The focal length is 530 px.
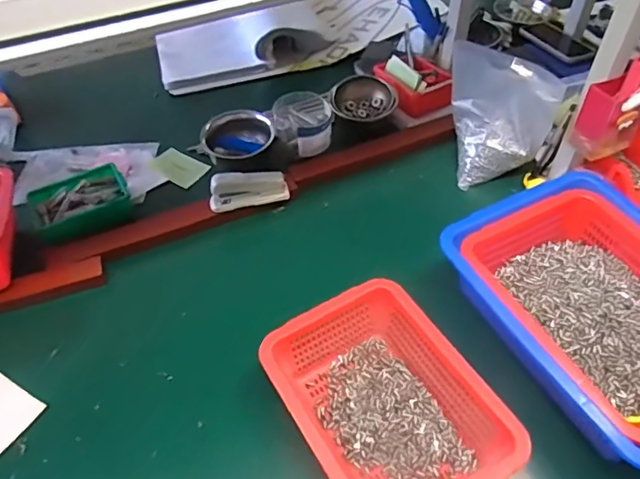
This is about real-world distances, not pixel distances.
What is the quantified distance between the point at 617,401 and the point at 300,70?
2.777 ft

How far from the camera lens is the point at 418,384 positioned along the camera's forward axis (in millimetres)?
657

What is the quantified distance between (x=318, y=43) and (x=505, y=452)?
3.059 ft

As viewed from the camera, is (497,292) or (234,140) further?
(234,140)

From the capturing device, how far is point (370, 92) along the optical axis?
3.198ft

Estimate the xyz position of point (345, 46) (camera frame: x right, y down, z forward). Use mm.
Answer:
(55, -423, 1156)

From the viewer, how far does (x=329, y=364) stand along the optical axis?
2.257 ft

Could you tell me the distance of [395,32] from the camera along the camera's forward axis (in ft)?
3.714

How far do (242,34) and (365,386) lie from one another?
2.739ft

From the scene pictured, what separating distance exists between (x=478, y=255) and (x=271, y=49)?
661 mm

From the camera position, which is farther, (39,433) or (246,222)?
(246,222)

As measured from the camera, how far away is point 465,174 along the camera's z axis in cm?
89.7

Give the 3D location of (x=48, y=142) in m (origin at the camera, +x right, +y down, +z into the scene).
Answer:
(-0.537, -0.192, 1.042)

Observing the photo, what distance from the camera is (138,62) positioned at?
1.113m

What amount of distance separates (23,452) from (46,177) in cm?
50.6

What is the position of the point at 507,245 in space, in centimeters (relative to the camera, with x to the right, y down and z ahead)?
(25.8, 0.8, 72.4)

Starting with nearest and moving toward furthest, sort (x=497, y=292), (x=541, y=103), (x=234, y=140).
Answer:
(x=497, y=292)
(x=541, y=103)
(x=234, y=140)

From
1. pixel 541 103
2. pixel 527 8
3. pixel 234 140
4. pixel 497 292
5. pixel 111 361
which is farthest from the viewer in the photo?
pixel 527 8

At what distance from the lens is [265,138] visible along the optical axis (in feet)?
3.093

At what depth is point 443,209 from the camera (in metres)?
0.878

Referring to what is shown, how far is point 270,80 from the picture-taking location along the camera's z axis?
1131mm

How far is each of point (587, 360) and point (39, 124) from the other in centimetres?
102.9

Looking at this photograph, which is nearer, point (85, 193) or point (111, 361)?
point (111, 361)
